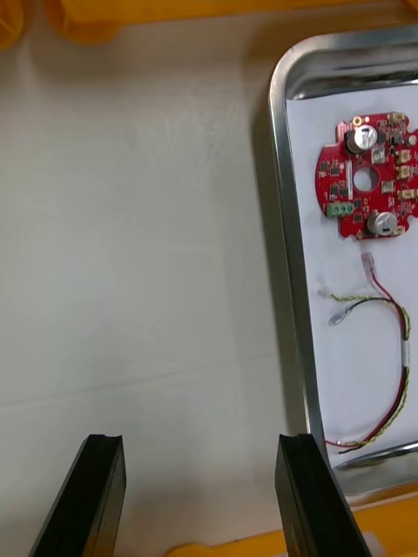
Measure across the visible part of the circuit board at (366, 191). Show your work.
Physical span: about 9.4 cm
Endpoints: (366, 115), (366, 238)
Apparent span = 238 - 115 = 123 px
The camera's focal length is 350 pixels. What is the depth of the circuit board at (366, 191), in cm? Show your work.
Distance = focal length * physical span / apparent span = 350 * 9.4 / 123 = 26.7 cm
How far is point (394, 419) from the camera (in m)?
0.30
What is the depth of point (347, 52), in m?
0.24
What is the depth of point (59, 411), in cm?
26.2
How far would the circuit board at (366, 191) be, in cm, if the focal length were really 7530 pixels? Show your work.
Distance = focal length * physical span / apparent span = 7530 * 9.4 / 123 = 575.5 cm
